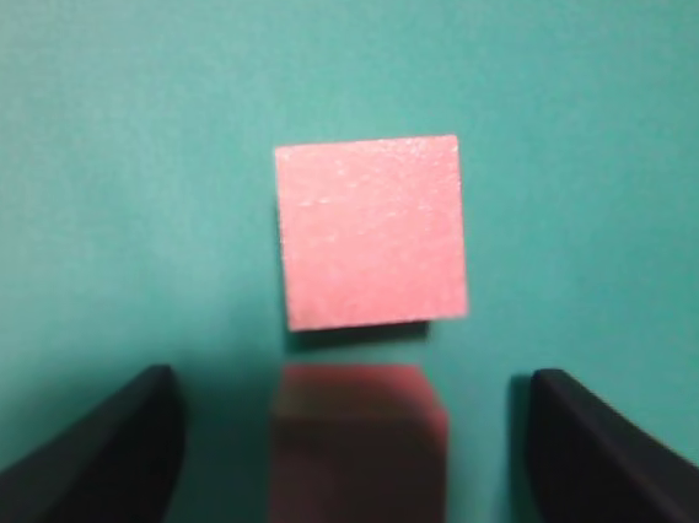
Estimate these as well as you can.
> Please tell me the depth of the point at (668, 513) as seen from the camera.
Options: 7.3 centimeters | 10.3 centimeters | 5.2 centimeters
7.3 centimeters
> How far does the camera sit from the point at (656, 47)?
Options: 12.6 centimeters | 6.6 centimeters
12.6 centimeters
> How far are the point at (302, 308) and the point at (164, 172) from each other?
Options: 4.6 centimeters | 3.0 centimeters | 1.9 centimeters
4.6 centimeters
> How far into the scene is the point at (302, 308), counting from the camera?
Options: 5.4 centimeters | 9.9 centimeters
9.9 centimeters
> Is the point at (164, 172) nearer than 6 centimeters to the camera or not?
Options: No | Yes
No
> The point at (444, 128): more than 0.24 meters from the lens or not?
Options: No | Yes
No
